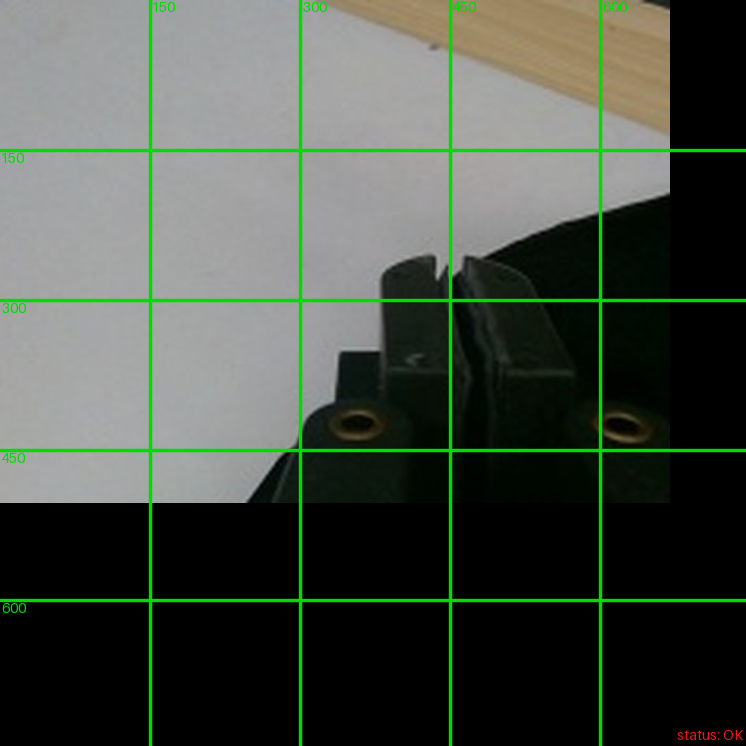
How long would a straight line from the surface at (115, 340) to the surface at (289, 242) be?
~6.1 centimetres.
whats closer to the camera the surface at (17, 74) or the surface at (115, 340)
The surface at (115, 340).
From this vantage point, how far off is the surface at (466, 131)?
~24.4 centimetres.
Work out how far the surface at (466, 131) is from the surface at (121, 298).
~13.0 centimetres.
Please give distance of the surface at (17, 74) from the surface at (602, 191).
~24.7 centimetres.
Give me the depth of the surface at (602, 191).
~21.8 centimetres.
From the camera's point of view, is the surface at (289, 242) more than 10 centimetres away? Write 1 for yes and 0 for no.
1
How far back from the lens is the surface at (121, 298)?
~22.2 centimetres.
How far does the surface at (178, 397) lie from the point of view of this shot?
~19.7 centimetres.
